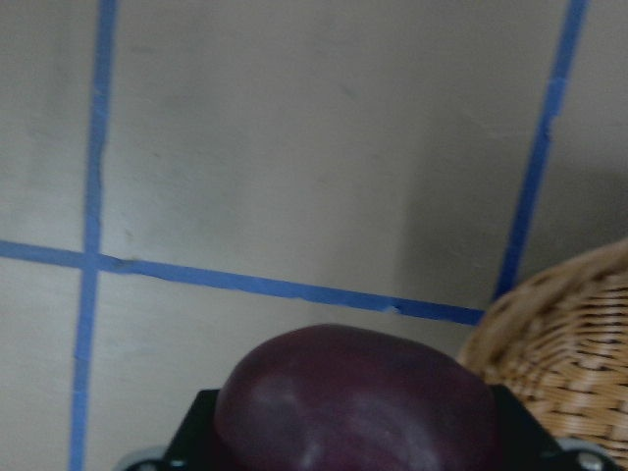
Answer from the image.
Query: Tell me if point (517, 87) is beyond 10 cm from the camera.
A. Yes B. No
Result: A.
Query: Give me the depth of point (214, 137).
A. 7.6 cm B. 13.7 cm C. 24.6 cm
Result: C.
Query: Range to point (14, 354)?
A. 27.3 cm B. 17.2 cm
Result: A.
Query: Work out how far point (150, 406) is from the camera's viewpoint.
A. 27.9 cm B. 51.0 cm
Result: A.
Query: ok so point (400, 426) and point (534, 172), which one is further away from the camera in this shot
A. point (400, 426) B. point (534, 172)
Result: B.
Query: camera to point (56, 106) distance pls
A. 48.4 cm B. 24.3 cm
Result: B.
Query: What is the Euclidean distance between point (14, 354) and point (150, 406)?
A. 5.4 cm B. 8.7 cm C. 14.0 cm
Result: B.
